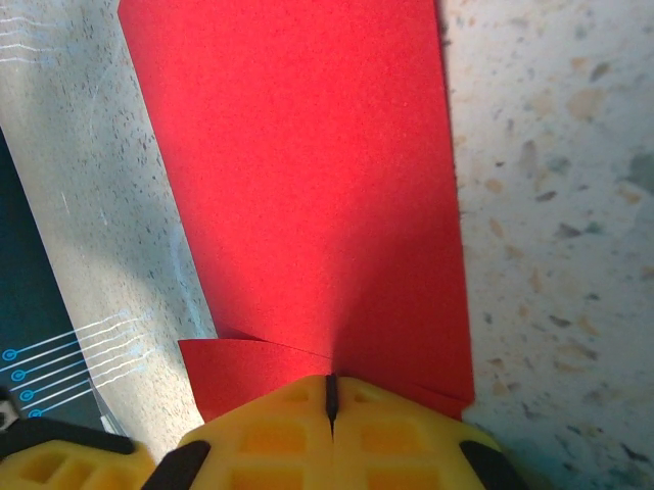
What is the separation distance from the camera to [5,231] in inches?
22.64

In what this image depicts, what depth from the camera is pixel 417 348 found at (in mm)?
72

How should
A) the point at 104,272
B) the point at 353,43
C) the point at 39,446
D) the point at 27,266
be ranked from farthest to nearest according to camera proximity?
1. the point at 27,266
2. the point at 104,272
3. the point at 39,446
4. the point at 353,43

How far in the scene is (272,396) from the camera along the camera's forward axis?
0.257ft

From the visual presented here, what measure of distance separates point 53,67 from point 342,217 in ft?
0.753

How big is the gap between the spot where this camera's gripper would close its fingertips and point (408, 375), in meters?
0.025

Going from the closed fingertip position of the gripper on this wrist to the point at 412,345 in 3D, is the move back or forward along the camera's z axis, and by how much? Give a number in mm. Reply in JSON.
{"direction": "back", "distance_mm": 21}

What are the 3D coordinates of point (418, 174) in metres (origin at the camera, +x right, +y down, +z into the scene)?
(0.014, -0.011, 0.061)

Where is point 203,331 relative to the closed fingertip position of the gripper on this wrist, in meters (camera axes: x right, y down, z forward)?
(-0.050, -0.002, 0.064)

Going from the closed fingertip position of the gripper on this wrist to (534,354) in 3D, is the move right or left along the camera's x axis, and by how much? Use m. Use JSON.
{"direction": "right", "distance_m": 0.027}

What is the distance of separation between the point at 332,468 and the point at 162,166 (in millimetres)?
118

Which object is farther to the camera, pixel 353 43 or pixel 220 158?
pixel 220 158

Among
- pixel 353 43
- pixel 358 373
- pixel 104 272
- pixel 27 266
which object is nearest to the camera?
pixel 353 43

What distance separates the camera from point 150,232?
171 millimetres

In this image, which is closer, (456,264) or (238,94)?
(456,264)

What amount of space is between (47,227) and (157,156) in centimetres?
44.0

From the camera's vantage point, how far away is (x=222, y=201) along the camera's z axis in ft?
0.363

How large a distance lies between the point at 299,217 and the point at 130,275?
0.575 ft

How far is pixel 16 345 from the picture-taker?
60.7cm

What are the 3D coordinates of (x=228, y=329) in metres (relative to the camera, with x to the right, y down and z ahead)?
(-0.034, 0.027, 0.136)

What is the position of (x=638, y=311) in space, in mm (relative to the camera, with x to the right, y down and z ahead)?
(35, 7, 44)

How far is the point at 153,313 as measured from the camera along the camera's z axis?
8.25 inches

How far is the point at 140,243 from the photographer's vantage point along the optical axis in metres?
0.189

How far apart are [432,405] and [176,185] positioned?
0.339 feet

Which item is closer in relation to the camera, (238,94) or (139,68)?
(238,94)

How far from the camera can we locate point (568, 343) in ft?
0.168

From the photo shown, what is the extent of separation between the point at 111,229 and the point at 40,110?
0.445ft
